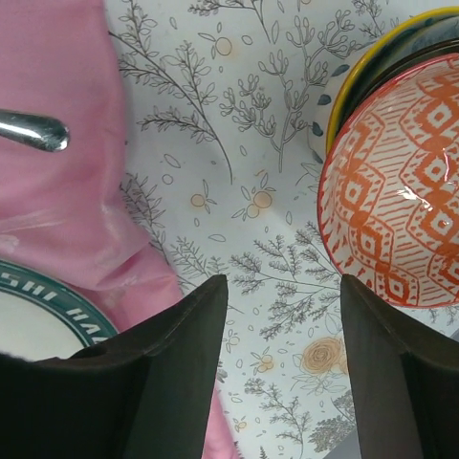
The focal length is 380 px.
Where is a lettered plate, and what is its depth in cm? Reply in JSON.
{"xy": [33, 319], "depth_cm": 21.7}
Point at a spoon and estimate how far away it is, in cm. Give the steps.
Pixel: (42, 133)
Edges: (20, 143), (26, 113)
Span in pixels = sqrt((26 - 20)^2 + (143 - 113)^2) = 31 px
Real span ≈ 1.5 cm
Distance from the camera = focal length * real span / span in pixels = 380 * 1.5 / 31 = 18.4 cm
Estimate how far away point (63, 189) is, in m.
0.195
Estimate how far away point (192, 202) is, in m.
0.233
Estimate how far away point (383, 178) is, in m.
0.203
